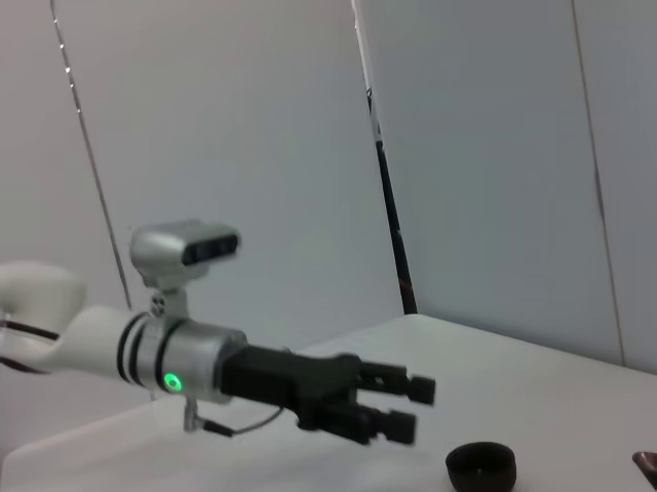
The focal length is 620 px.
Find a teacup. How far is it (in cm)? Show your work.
Position in the image: (481, 467)
Edge pixels: (447, 466), (515, 466)
Size in pixels = 515 - 447 = 68 px
Physical size ≈ 5.1 cm
Distance from the camera = focal length · physical size / size in pixels = 620 · 5.1 / 68 = 46.5 cm
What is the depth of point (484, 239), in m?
0.799
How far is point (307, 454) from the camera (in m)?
0.591
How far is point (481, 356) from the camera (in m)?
0.757
